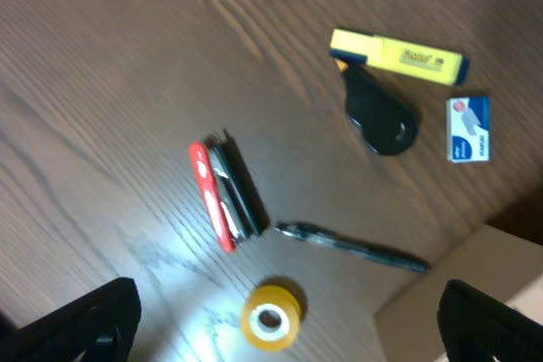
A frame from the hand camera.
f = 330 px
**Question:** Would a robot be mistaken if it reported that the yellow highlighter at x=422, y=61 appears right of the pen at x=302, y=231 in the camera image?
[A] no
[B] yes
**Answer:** A

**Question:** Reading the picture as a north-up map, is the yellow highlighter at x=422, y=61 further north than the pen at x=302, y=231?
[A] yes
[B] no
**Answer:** A

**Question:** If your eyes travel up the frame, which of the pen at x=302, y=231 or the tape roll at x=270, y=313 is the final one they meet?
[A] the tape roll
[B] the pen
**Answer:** B

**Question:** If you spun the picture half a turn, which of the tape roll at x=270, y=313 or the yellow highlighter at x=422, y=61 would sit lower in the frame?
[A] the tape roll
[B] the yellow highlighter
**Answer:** B

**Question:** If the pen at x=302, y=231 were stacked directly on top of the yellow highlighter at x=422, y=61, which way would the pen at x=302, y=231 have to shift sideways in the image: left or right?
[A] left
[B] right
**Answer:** B

